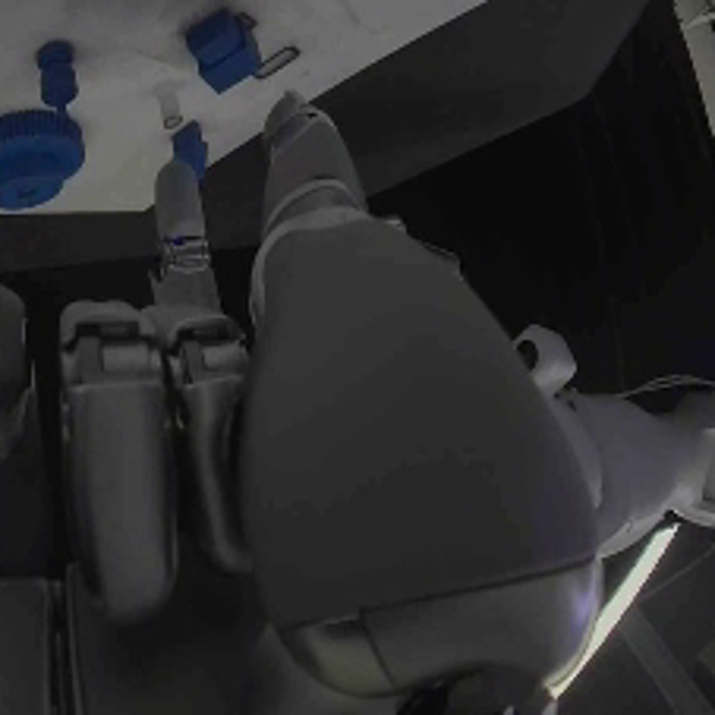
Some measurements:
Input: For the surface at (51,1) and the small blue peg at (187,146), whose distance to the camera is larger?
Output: That's the small blue peg at (187,146).
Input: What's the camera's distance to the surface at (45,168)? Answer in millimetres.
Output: About 145 mm.
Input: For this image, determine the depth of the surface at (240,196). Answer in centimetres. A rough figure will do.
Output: About 40 cm.
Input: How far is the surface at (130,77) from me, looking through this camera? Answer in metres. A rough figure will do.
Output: Close to 0.15 m.
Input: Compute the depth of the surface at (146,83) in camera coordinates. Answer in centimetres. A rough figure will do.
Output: 15 cm or so.
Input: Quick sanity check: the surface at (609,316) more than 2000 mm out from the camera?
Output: no
